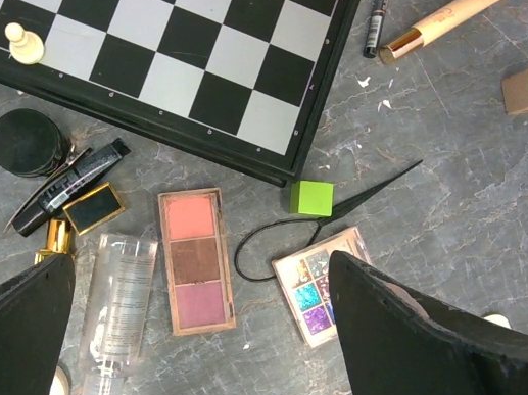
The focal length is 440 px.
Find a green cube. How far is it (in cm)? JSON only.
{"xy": [310, 198], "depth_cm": 32.0}
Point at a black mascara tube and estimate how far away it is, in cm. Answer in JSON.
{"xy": [72, 183], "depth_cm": 30.9}
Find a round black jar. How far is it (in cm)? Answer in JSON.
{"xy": [28, 143], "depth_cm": 29.5}
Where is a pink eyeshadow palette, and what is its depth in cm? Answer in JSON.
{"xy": [196, 259], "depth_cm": 32.8}
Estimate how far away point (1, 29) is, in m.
0.291
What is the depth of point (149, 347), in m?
0.329
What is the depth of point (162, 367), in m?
0.329
